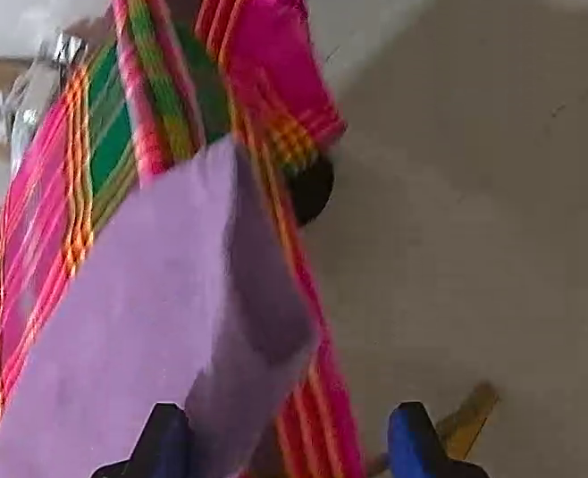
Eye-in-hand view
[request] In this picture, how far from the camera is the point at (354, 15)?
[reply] Estimated at 1.284 meters.
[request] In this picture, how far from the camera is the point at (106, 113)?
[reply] Estimated at 0.239 meters.
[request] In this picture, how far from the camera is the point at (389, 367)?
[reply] Estimated at 0.928 meters.
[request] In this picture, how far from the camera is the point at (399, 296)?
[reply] Estimated at 0.958 meters.
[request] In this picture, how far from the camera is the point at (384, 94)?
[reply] Estimated at 1.129 meters.
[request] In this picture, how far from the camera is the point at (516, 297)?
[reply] Estimated at 0.785 meters.
